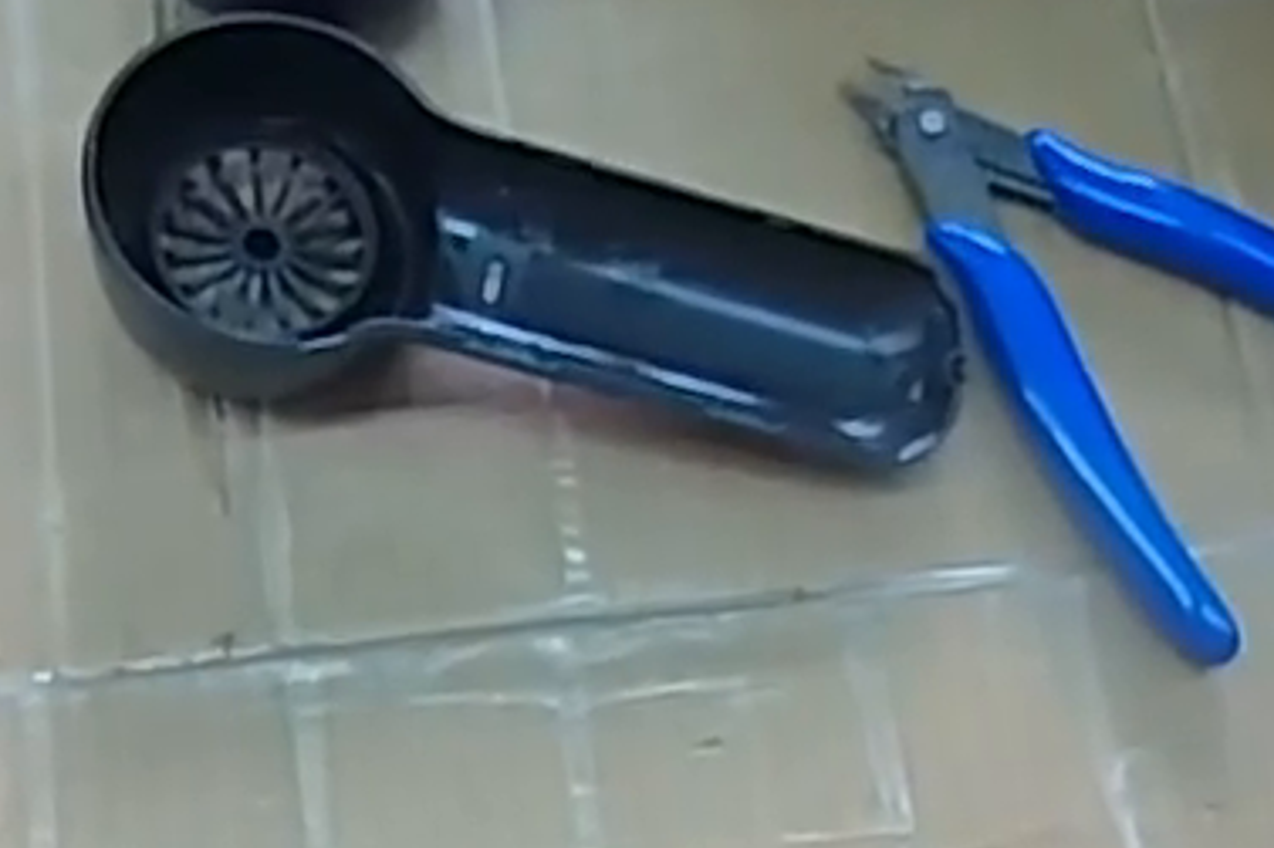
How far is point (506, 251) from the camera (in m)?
0.330
